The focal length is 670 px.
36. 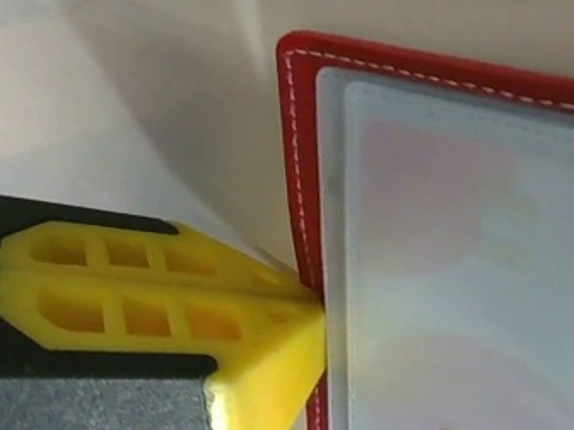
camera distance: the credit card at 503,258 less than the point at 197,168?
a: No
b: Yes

b

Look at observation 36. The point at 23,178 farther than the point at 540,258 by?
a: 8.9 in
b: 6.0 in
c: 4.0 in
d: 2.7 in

b

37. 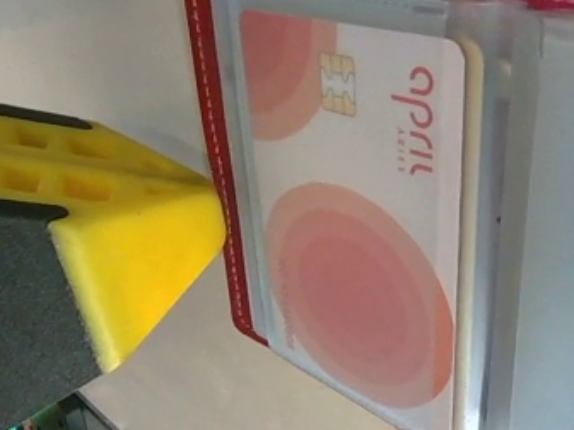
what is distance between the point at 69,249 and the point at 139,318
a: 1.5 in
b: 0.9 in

b

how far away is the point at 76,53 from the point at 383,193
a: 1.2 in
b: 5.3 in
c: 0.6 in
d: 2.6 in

b

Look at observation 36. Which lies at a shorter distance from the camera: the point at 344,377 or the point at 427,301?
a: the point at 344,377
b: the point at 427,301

b

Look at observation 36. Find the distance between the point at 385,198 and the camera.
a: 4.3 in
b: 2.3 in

a

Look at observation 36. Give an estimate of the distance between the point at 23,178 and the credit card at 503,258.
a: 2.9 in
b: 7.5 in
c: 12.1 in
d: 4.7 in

b

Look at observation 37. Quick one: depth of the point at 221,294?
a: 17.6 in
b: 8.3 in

b

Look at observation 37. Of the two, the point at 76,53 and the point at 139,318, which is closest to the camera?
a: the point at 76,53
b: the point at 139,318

b

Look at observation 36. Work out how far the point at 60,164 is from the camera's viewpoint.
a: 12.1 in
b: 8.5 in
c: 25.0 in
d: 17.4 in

b

